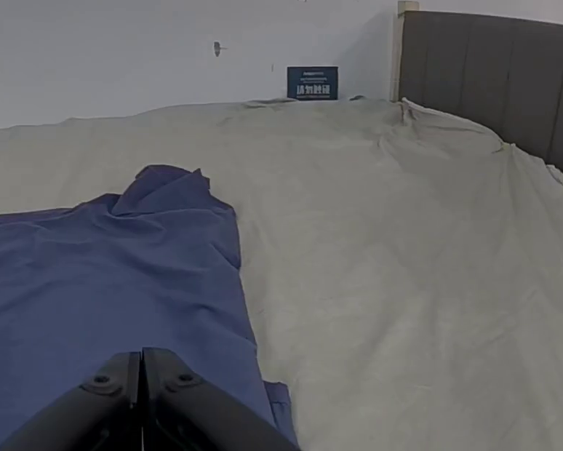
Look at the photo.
| closest between the point at <280, 148> and the point at <152, 41> | The point at <280, 148>. |
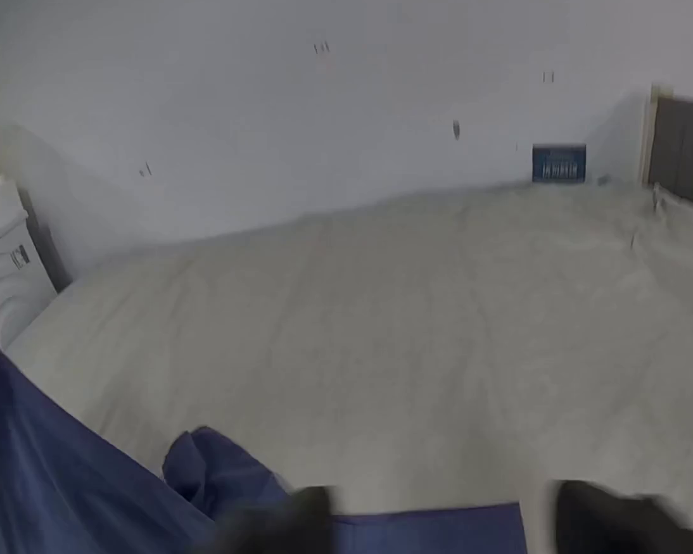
| closest between the point at <550, 187> and the point at <226, 415> | The point at <226, 415>. |
